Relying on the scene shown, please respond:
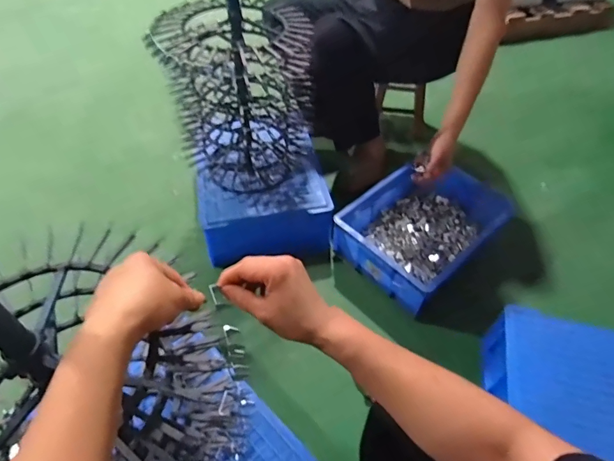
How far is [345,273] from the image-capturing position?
3.598 feet

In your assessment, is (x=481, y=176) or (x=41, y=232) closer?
(x=481, y=176)

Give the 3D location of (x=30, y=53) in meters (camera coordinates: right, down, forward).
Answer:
(-1.088, -0.696, 1.611)

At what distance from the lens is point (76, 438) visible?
0.829 ft

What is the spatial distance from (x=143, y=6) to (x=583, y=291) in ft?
6.56

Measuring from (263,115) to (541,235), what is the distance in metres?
1.02

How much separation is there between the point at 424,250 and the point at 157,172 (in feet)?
4.09

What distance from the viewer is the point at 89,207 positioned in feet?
5.50

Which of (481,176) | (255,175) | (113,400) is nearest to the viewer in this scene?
(113,400)

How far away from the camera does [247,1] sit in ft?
3.16

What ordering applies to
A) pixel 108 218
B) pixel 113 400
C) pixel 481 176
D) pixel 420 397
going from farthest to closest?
pixel 108 218, pixel 481 176, pixel 420 397, pixel 113 400

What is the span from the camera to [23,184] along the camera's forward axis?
1.55 metres

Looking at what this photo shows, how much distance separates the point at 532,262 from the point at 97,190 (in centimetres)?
160.8

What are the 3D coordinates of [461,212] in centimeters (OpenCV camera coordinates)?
(43.3, -5.1, 115.2)

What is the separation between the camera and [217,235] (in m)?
1.05

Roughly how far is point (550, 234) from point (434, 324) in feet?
2.11

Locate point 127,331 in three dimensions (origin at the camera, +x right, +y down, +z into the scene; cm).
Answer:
(-13.6, 7.6, 31.0)

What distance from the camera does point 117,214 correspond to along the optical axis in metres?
1.74

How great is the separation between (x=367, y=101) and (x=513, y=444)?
101.9 cm

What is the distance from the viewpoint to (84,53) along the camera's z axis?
1.67 m

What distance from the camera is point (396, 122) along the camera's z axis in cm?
151.0

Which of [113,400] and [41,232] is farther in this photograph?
[41,232]

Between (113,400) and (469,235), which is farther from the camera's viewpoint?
(469,235)
